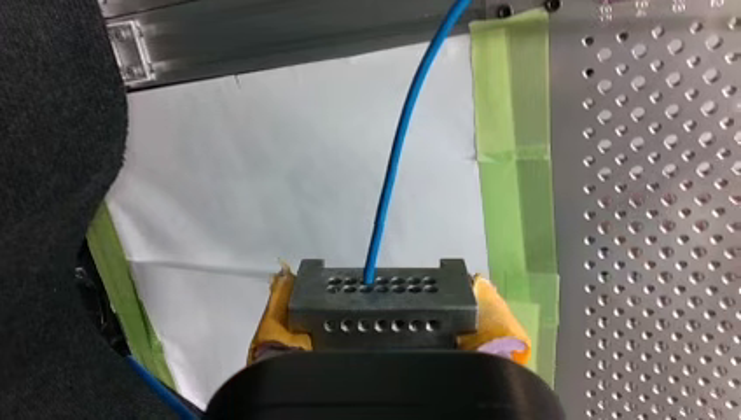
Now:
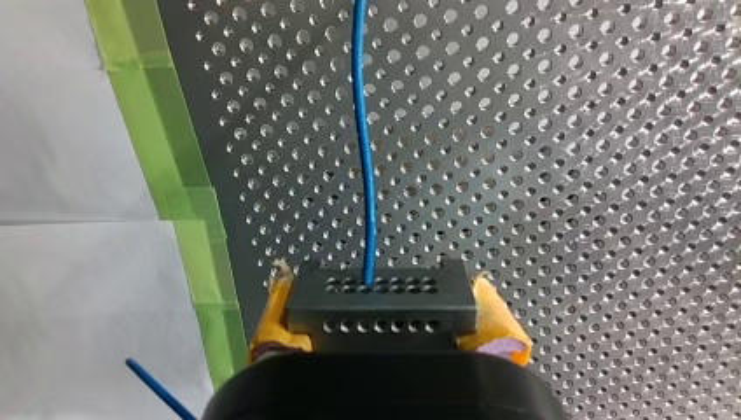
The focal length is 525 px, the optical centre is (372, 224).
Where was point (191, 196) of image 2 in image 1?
[531, 281]
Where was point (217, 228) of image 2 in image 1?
[551, 313]
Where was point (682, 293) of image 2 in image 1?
out of view
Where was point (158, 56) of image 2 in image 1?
[535, 149]
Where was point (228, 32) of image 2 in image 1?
[620, 130]
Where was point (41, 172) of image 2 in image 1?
[386, 244]
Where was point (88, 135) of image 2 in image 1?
[442, 216]
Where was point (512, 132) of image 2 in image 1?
out of view
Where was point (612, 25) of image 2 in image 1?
out of view
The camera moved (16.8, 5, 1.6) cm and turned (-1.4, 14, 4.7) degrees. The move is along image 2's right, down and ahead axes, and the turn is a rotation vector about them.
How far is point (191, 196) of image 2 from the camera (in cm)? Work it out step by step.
Same point in image 1: (531, 281)
Lens distortion: small
Corrected for the turn = (531, 281) rotated by (1.4, -14, -4.7) degrees = (401, 258)
Parallax in x = 401 - 191 = 210 px
Pixels from centre = 401 - 372 = 29 px
Depth = (focal length * move right - pixels from centre * move ahead) / parallax = (525 * 16.8 - 29 * 1.6) / 210 = (8820 - 46.4) / 210 = 8773.6 / 210 = 41.8 cm
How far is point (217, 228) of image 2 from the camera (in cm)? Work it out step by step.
Same point in image 1: (551, 313)
Lens distortion: small
Corrected for the turn = (551, 313) rotated by (1.4, -14, -4.7) degrees = (422, 287)
Parallax in x = 422 - 217 = 205 px
Pixels from centre = 422 - 372 = 50 px
Depth = (focal length * move right - pixels from centre * move ahead) / parallax = (525 * 16.8 - 50 * 1.6) / 205 = (8820 - 80) / 205 = 8740 / 205 = 42.6 cm
